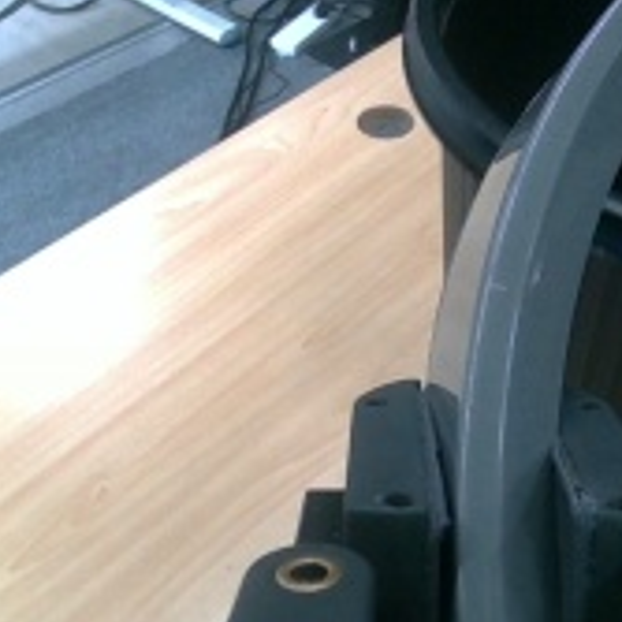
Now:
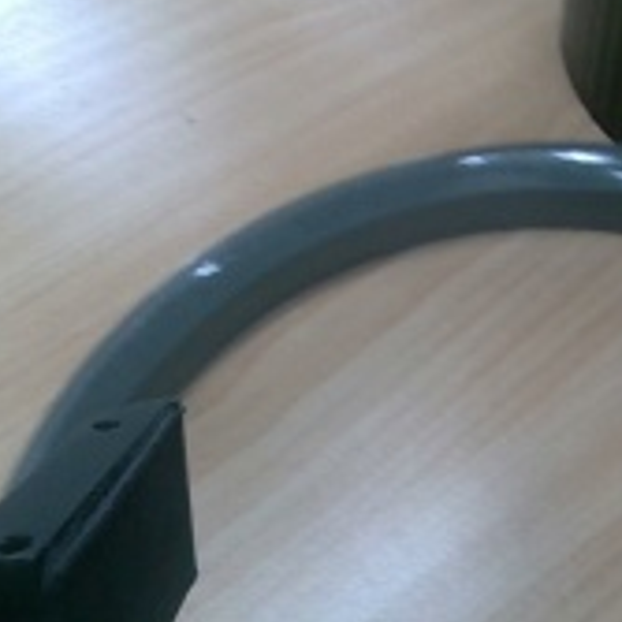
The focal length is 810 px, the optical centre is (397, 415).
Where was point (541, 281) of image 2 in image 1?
out of view
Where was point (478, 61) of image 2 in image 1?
hidden
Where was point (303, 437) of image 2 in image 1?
out of view
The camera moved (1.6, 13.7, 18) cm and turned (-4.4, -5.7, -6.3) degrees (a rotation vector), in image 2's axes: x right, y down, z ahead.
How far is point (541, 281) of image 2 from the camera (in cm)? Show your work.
Match in image 1: out of view, so can't triangulate
Depth by eye ~ 22.8 cm
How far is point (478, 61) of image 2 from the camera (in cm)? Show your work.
Match in image 1: hidden, so can't triangulate
Depth by eye ~ 28.2 cm
